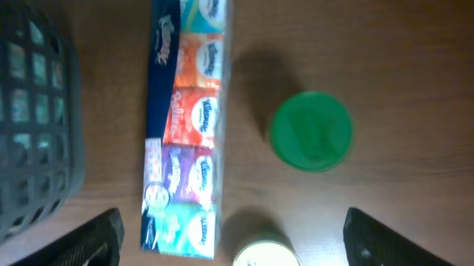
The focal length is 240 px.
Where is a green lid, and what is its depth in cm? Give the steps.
Location: (312, 125)
Endpoints: (269, 131), (352, 131)
Size in pixels = 352 - 269 = 83 px
Actual size ~ 6.6 cm
Depth = focal length * actual size / size in pixels = 240 * 6.6 / 83 = 19.1 cm
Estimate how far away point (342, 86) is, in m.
0.276
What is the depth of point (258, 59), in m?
0.280
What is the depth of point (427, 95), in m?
0.271
